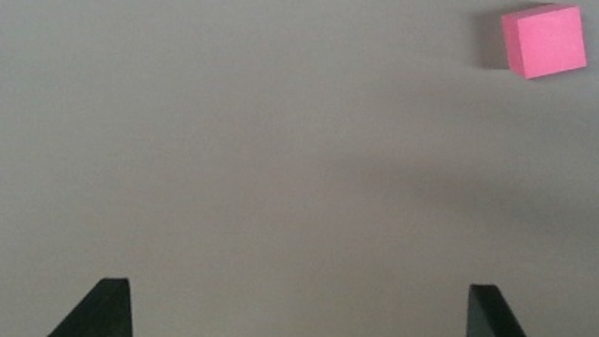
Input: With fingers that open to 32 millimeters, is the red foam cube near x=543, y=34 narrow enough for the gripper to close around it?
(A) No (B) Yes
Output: (A) No
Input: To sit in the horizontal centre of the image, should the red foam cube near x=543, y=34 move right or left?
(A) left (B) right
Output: (A) left
